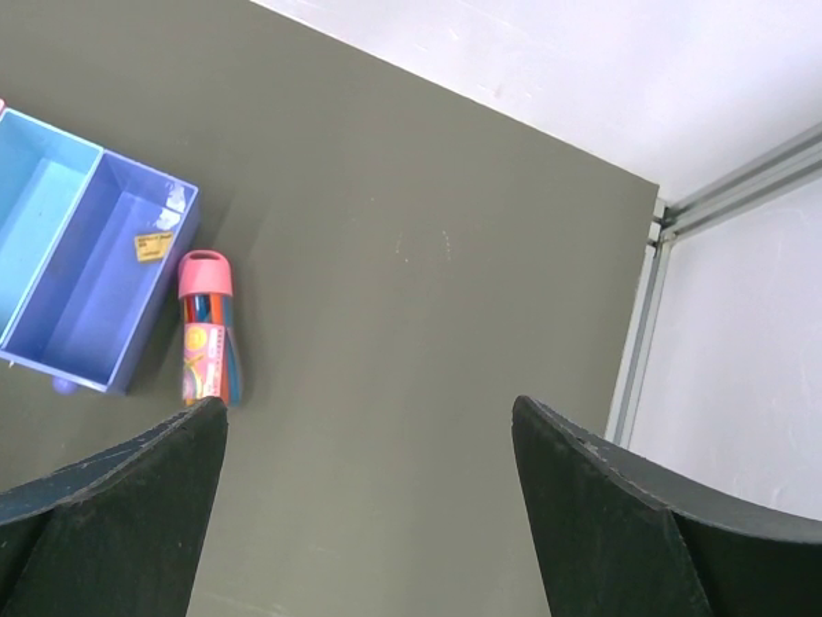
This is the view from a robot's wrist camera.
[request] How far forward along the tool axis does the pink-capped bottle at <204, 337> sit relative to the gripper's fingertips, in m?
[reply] 0.191 meters
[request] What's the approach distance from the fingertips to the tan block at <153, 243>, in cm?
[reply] 27.1 centimeters
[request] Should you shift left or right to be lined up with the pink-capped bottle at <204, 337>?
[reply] left
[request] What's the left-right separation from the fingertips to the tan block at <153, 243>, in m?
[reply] left by 0.189 meters
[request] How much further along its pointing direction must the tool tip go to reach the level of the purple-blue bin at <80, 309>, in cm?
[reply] 22.1 centimeters
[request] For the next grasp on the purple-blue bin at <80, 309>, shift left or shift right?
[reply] left
